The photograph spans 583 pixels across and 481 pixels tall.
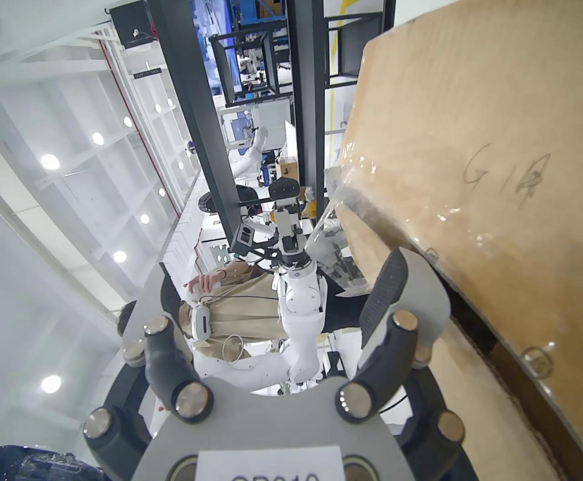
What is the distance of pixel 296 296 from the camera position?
461 millimetres

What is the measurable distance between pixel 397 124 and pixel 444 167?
5.4 cm

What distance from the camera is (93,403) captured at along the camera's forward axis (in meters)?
2.96

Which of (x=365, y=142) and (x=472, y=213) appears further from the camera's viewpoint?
(x=365, y=142)

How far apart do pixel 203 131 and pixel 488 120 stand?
25.86 inches

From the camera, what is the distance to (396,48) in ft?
0.43

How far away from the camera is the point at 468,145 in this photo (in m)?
0.09

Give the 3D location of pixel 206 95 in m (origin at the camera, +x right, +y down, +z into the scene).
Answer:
(-0.242, -0.495, 0.702)

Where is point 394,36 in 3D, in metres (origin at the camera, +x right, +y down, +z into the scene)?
(0.075, -0.139, 0.131)

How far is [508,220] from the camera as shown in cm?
8.0

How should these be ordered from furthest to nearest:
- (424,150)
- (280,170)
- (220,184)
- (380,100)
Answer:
(280,170), (220,184), (380,100), (424,150)

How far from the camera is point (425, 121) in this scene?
11.7 cm

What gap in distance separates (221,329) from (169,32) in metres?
0.91

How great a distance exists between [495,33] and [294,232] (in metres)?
0.30

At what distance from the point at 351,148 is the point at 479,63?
0.458ft

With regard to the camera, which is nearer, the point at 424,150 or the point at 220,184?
the point at 424,150

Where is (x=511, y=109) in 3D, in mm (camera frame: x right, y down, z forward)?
(86, -52, 72)

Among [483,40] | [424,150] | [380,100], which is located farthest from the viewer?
[380,100]

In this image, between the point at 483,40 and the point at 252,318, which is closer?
the point at 483,40

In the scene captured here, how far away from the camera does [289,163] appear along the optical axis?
1526 millimetres

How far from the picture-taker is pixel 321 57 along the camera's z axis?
0.49m

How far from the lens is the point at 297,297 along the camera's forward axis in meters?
0.46

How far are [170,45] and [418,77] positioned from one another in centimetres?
60.2
